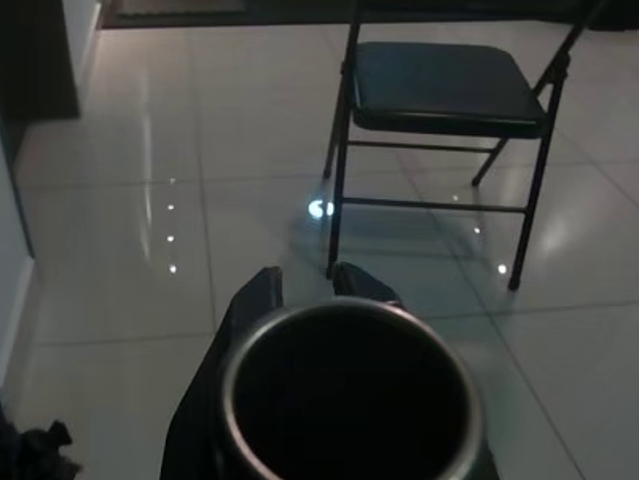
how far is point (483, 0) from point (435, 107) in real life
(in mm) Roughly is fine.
Approximately 175 mm
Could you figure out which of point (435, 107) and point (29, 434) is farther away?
Point (435, 107)
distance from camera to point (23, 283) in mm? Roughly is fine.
Approximately 1032 mm
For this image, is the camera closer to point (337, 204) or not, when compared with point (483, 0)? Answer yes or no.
No
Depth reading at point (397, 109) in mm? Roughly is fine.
Approximately 1061 mm
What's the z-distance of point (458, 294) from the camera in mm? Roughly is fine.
Approximately 1207 mm
